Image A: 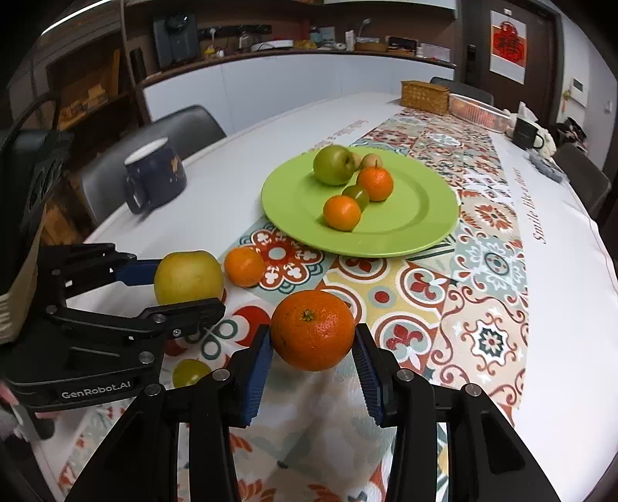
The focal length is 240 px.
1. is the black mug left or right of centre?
left
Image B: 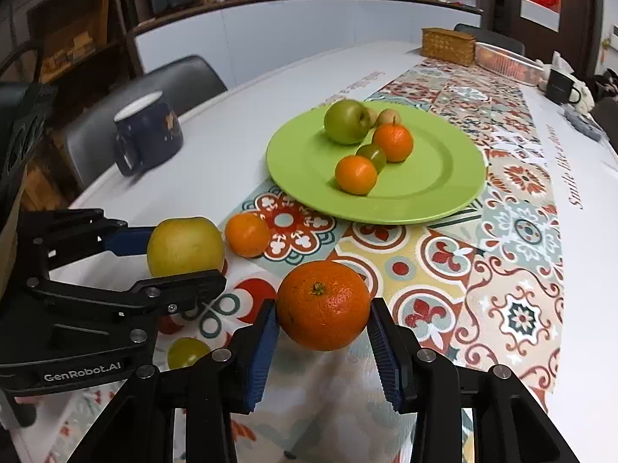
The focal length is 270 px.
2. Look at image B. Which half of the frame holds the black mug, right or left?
left
